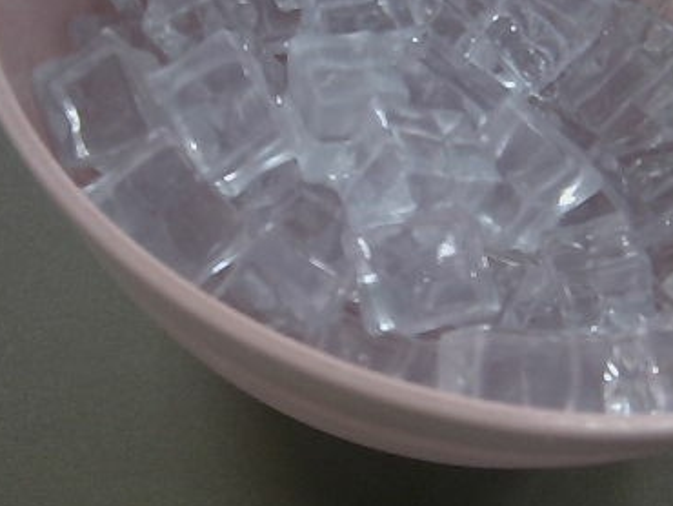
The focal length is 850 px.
Input: So how far away from us is the spot at <495, 151> in this picture? Round it. Tell me briefly.
Output: I'd say 0.18 metres.
Input: So how far away from us is the spot at <406, 425> in this picture? Round it. Tell me briefly.
Output: I'd say 0.12 metres.
Input: So how far away from us is the spot at <384, 177> in this picture? Round it. Tell me briefly.
Output: I'd say 0.17 metres.
Input: So how far away from us is the spot at <202, 283> in this picture? Round it. Tell me briefly.
Output: I'd say 0.15 metres.
Input: So how far away from us is the spot at <562, 426> in this picture? Round it. Tell me briefly.
Output: I'd say 0.11 metres.
Input: So how far away from us is the spot at <75, 483> in this picture? Round it. Tell me briefly.
Output: I'd say 0.20 metres.
Input: Is the spot at <86, 261> more than 0.56 metres from where the picture was taken?
Output: no
